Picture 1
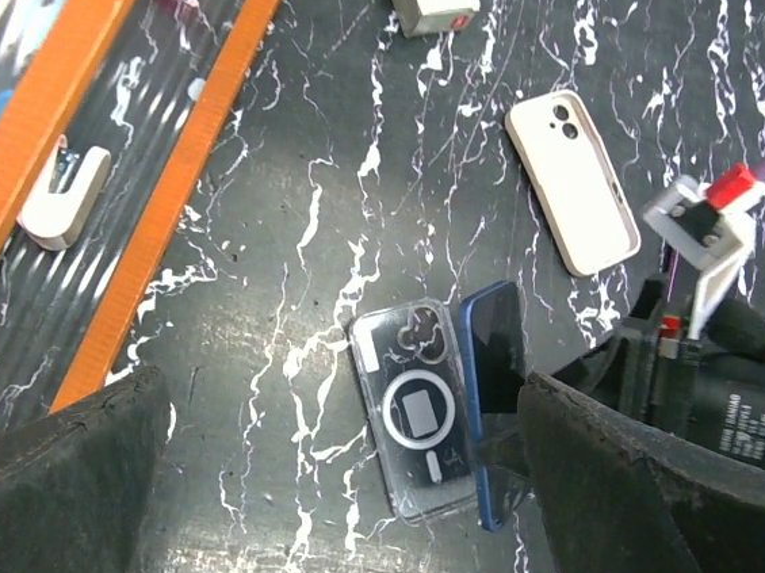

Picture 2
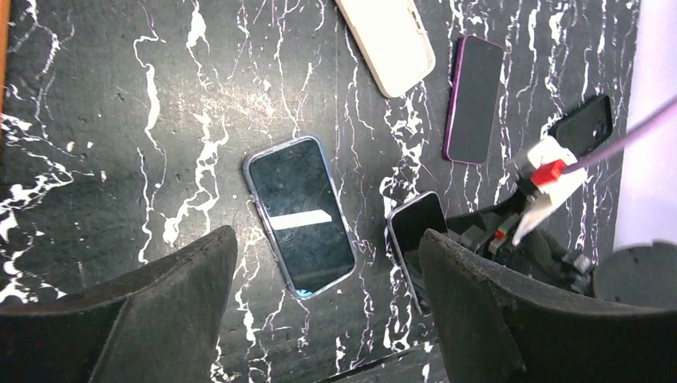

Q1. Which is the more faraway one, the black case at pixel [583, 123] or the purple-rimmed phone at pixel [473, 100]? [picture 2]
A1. black case

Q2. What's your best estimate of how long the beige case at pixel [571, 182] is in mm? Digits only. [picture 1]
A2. 153

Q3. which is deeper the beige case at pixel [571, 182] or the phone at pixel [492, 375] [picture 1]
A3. beige case

